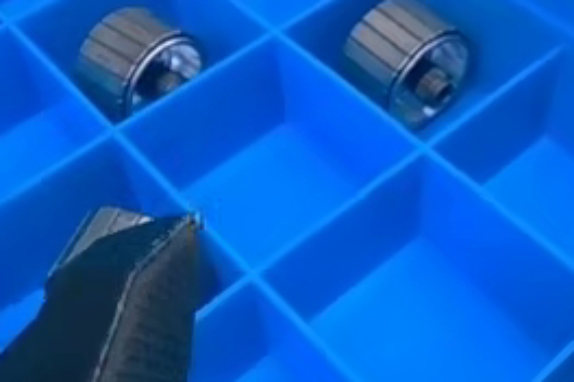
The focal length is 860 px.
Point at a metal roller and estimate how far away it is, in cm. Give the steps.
Position in the image: (405, 57)
Opposite edges: (361, 20), (456, 97)
Size in the image = sqrt((456 - 361)^2 + (97 - 20)^2) = 122 px
Physical size ≈ 3.4 cm
Distance = focal length * physical size / size in the image = 860 * 3.4 / 122 = 24.0 cm
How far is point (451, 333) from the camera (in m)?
0.205
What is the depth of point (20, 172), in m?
0.242
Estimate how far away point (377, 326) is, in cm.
20.7
